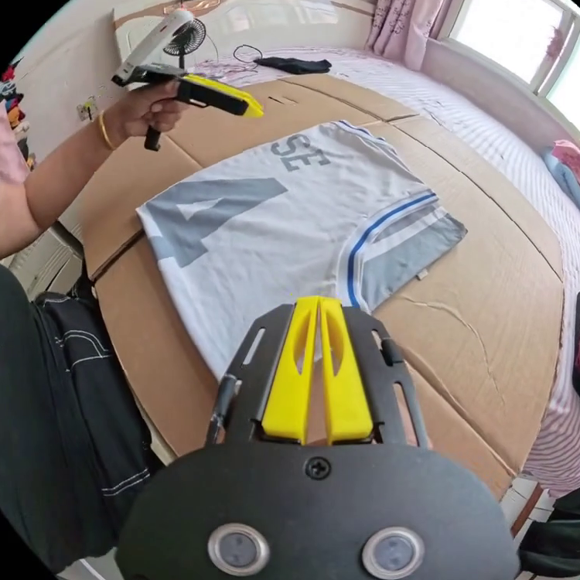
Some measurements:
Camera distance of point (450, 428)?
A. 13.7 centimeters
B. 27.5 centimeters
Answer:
B.
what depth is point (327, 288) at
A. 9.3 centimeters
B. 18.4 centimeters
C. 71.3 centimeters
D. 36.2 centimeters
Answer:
D.
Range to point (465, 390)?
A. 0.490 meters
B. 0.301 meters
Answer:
B.
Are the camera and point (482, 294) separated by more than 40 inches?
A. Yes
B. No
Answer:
B.
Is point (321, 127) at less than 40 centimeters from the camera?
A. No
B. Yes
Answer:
A.
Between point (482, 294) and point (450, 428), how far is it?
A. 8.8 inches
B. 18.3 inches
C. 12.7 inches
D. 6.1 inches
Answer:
C.
